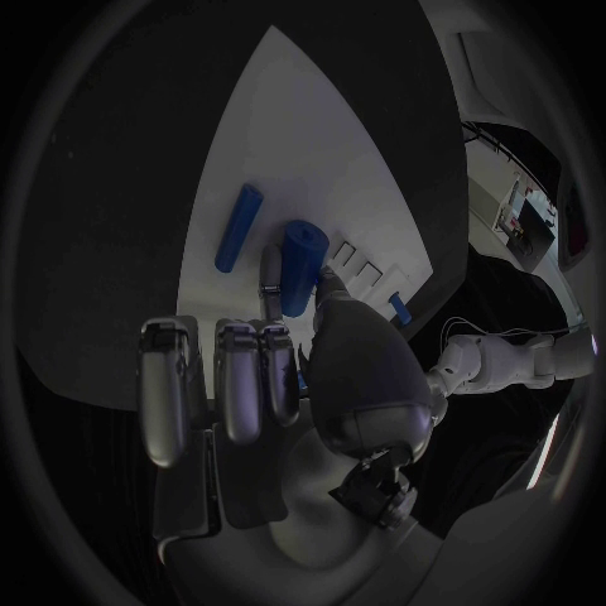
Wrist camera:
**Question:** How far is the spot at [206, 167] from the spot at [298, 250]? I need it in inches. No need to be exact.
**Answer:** 3

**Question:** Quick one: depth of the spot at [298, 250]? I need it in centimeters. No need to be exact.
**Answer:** 11

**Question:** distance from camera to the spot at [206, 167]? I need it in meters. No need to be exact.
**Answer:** 0.08

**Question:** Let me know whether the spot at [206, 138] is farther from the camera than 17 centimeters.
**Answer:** no

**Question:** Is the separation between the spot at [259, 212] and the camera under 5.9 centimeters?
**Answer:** no

